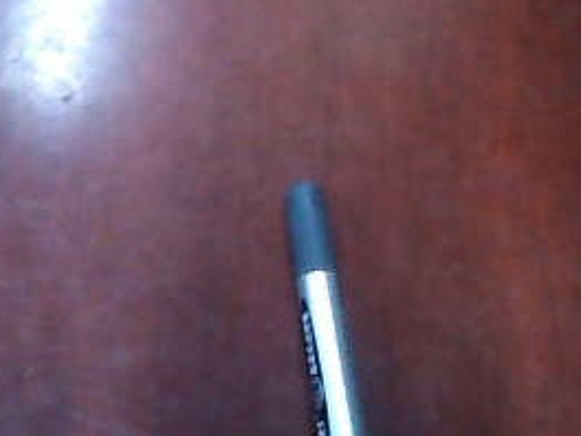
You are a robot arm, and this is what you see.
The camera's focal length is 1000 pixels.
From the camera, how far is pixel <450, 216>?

232 mm or so.

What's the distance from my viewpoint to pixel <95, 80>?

The depth is 234 mm.

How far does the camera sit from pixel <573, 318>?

About 227 mm from the camera.

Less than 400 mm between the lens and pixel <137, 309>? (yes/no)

yes

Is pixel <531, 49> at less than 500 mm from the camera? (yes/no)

yes

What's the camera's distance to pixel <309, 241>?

The camera is 217 mm from pixel <309, 241>.

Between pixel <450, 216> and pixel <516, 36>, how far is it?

It comes to 56 mm.

